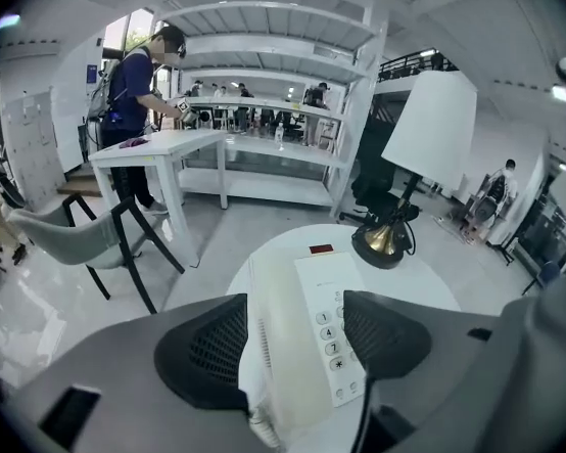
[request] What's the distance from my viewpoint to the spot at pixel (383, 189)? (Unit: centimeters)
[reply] 133.3 centimeters.
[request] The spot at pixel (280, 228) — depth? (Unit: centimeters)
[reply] 142.0 centimeters.
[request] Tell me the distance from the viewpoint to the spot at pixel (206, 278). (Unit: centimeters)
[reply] 94.8 centimeters.
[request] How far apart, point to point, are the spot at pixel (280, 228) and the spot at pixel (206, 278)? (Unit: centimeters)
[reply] 74.4 centimeters.
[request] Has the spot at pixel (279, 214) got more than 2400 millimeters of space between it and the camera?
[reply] No.
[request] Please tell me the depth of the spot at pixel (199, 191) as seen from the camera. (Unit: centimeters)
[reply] 151.5 centimeters.
